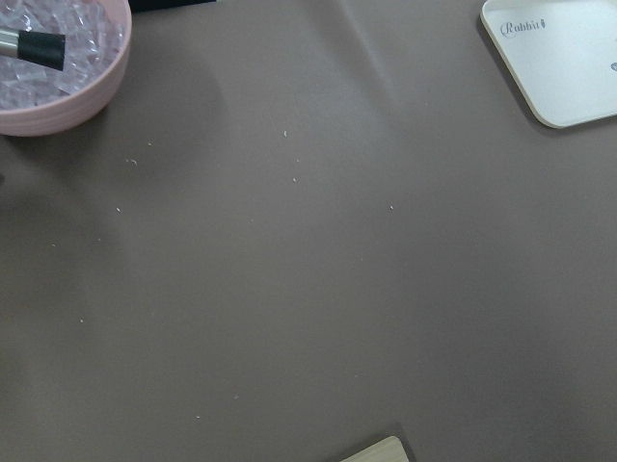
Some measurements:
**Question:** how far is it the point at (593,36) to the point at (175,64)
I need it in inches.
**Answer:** 24.5 inches

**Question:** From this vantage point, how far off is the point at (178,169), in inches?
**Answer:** 18.5 inches

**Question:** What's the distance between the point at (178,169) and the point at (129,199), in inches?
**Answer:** 2.3 inches

